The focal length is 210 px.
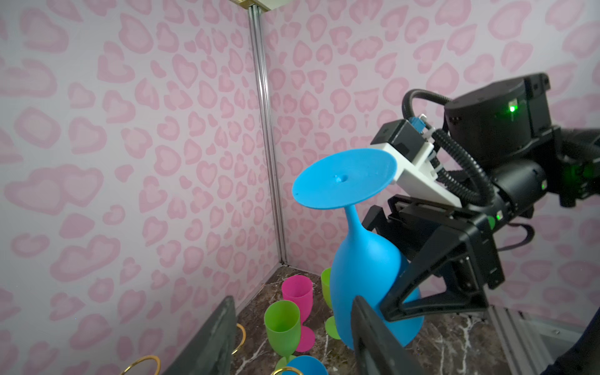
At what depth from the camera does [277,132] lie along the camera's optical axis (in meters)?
0.854

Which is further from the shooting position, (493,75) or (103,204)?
(493,75)

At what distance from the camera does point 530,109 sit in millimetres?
186

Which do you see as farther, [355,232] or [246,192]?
[246,192]

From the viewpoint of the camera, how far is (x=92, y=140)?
412mm

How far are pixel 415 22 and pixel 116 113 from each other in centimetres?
76.9

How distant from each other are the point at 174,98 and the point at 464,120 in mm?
604

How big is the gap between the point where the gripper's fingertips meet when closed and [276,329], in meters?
0.504

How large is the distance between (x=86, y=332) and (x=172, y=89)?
0.525 m

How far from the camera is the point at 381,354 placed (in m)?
0.063

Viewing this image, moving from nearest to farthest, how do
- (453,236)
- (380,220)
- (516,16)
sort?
(453,236)
(380,220)
(516,16)

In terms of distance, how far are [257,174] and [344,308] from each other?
693 millimetres

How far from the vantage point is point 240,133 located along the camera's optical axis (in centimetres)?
74.7

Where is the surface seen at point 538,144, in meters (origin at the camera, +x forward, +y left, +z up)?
(0.194, -0.228, 0.037)

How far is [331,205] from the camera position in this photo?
131 millimetres

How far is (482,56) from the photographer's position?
0.525 meters

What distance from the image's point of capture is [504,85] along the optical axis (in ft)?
0.625

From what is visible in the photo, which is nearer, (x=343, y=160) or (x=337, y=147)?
(x=343, y=160)

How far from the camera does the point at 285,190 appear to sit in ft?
2.989

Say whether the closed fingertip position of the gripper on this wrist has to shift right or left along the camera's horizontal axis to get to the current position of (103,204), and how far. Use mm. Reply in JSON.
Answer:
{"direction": "left", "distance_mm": 382}

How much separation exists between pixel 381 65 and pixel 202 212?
67.6cm

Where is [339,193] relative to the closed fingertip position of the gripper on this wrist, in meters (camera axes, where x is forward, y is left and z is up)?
(0.046, -0.032, 0.047)

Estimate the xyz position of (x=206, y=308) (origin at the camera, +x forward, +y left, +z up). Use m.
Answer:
(0.644, 0.262, -0.347)

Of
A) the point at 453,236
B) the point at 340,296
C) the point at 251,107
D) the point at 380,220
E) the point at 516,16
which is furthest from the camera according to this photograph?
the point at 251,107

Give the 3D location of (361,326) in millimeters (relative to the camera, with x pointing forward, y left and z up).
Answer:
(80, -27, -50)

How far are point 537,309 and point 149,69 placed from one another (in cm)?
119.2

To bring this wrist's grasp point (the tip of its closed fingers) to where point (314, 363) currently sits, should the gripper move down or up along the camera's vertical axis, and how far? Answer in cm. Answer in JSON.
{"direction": "down", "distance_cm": 25.3}
